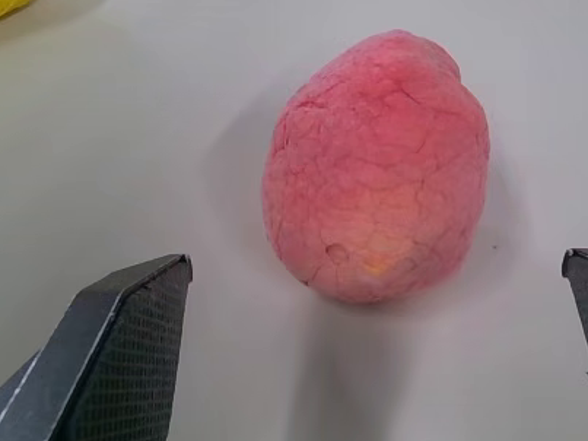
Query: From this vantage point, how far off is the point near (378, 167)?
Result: 0.128 m
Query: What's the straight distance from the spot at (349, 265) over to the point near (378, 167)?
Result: 0.024 m
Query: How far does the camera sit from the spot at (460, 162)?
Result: 0.134 m
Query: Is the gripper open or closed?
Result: The gripper is open.
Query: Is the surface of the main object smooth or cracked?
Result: Its surface is cracked, with fine lines running across it.
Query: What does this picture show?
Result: A pink, rounded lump with a patch of yellow-orange sits on a pale surface, with dark gripper fingers at the left and right edges and a bit of something yellow in the top left corner.
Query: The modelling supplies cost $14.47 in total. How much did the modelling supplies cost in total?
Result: They cost $14.47 in total.
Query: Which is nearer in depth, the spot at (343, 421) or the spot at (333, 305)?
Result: the spot at (343, 421)
